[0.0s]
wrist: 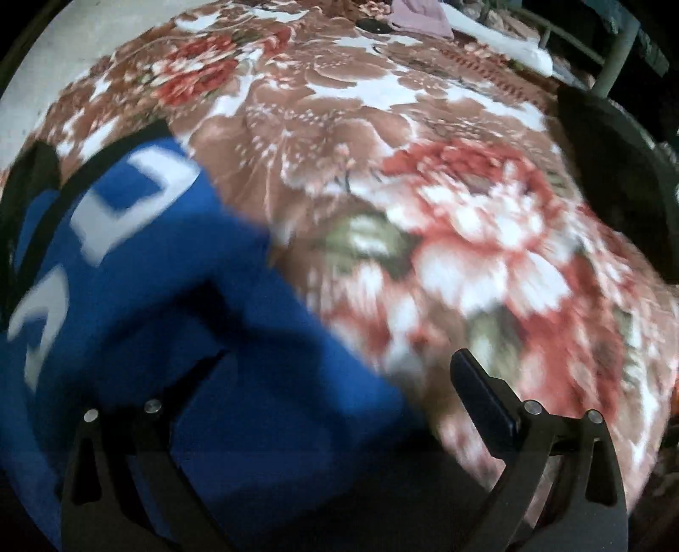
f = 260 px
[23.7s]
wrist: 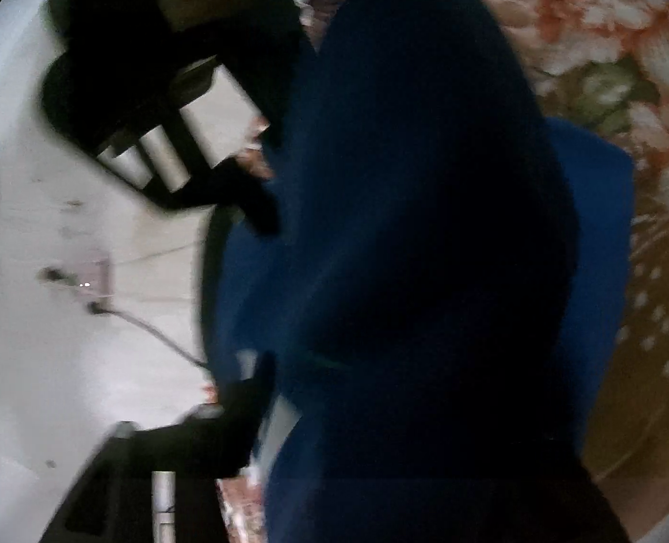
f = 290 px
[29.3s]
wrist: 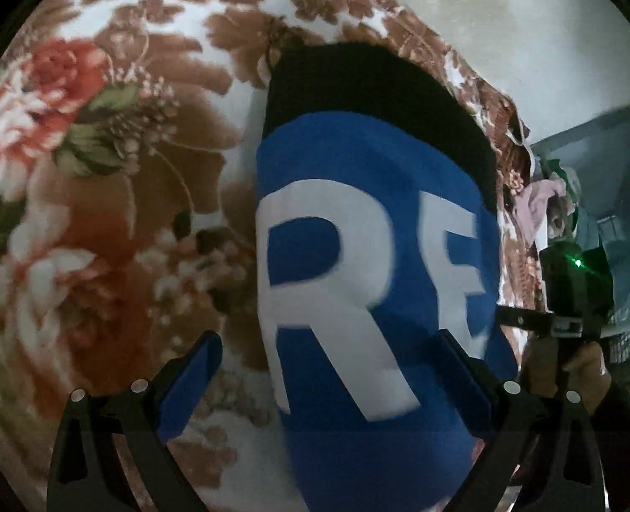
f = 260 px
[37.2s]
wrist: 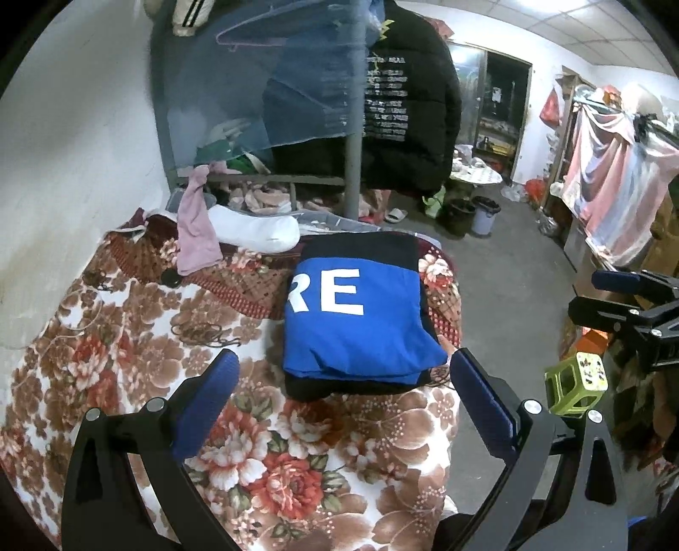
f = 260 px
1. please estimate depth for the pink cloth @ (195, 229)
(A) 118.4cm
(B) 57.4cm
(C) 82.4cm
(C) 82.4cm
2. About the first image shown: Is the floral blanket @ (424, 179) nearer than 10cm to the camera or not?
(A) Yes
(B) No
(B) No
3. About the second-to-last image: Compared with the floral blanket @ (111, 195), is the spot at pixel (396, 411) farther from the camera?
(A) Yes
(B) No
(B) No
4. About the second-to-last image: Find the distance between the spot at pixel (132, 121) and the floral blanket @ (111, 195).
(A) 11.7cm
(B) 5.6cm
(B) 5.6cm
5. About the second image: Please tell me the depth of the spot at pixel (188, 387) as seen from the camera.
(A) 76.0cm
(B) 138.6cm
(A) 76.0cm
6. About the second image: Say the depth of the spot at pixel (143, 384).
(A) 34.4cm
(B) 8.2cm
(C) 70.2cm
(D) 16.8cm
(C) 70.2cm
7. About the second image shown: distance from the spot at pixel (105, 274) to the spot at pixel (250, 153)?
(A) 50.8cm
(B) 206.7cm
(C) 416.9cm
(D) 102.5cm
(A) 50.8cm
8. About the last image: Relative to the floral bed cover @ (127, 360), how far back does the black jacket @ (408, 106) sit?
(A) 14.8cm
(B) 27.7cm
(A) 14.8cm
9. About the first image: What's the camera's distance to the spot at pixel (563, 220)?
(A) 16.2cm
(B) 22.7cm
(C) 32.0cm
(A) 16.2cm
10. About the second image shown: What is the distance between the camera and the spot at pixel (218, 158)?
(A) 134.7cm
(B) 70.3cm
(B) 70.3cm
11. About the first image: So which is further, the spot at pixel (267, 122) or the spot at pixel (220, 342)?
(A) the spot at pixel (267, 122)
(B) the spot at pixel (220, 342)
(A) the spot at pixel (267, 122)
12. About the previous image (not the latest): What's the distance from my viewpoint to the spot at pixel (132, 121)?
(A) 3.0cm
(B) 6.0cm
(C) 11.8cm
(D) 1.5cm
(C) 11.8cm
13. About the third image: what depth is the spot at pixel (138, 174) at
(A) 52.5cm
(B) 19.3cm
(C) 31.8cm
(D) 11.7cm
(D) 11.7cm
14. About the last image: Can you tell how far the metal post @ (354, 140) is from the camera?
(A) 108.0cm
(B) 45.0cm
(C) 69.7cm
(C) 69.7cm
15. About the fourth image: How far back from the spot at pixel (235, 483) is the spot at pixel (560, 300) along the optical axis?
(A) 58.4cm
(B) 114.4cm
(B) 114.4cm
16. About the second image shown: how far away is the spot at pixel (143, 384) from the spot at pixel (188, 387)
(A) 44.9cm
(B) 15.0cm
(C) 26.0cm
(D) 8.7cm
(B) 15.0cm
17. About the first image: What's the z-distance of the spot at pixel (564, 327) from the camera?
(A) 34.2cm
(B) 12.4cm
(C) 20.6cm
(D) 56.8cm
(B) 12.4cm
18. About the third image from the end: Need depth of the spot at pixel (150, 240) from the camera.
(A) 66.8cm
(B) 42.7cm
(A) 66.8cm
